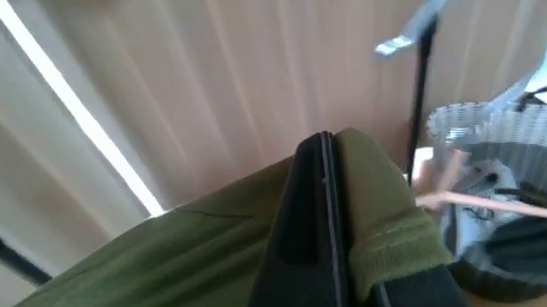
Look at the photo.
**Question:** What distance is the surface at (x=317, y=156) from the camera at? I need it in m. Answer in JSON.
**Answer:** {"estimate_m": 0.104}

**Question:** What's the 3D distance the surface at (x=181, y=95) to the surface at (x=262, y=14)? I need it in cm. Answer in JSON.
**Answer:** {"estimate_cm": 21.1}

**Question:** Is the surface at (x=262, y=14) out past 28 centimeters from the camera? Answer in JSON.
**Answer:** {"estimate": true}

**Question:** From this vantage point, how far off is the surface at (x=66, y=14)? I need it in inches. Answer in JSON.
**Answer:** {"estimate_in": 22.8}

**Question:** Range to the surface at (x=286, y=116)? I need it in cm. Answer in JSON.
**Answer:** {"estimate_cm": 90.3}

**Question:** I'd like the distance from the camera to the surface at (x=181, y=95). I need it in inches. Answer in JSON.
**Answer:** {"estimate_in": 29.4}

